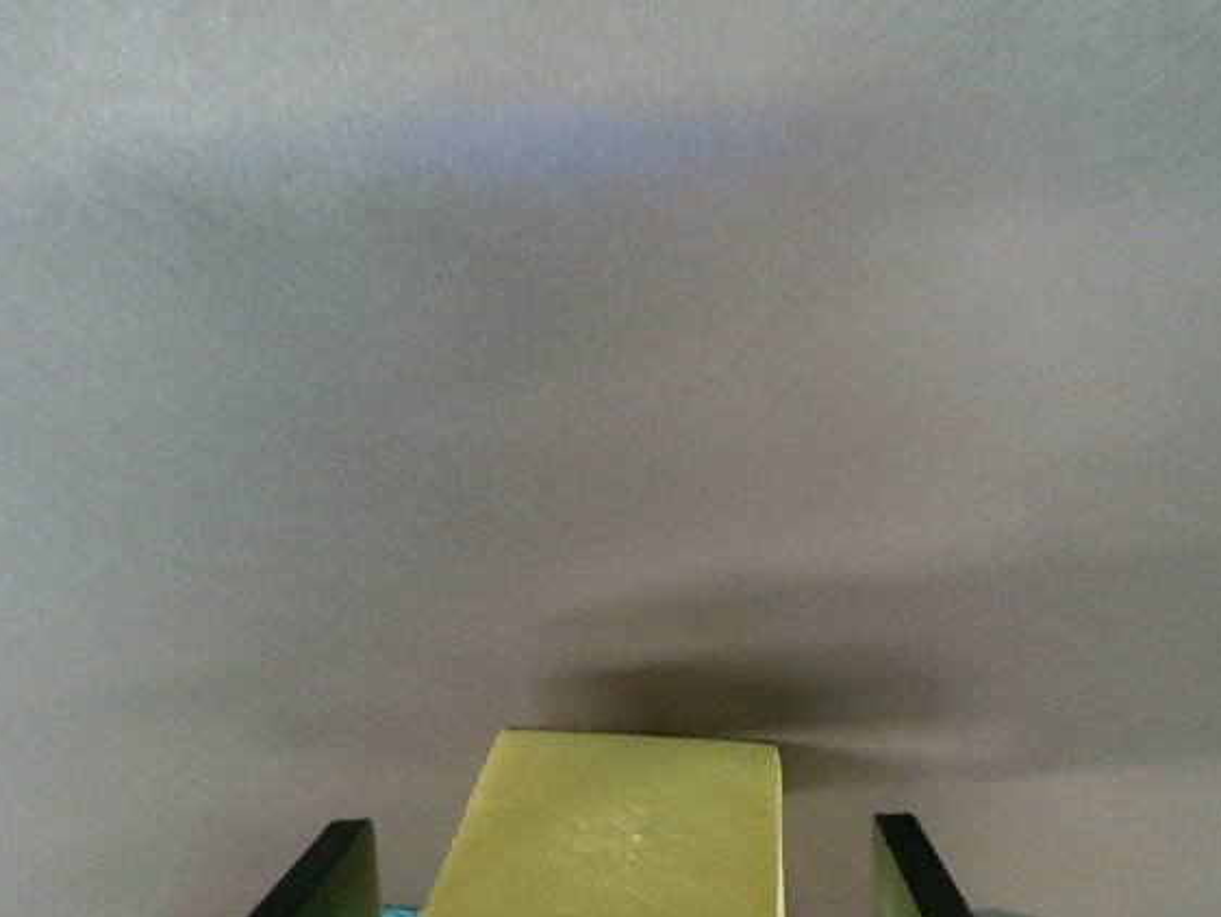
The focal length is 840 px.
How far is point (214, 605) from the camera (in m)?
0.183
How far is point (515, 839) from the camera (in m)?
0.157
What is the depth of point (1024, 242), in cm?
12.8
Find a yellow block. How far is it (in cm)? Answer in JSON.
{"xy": [607, 902], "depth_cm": 14.4}
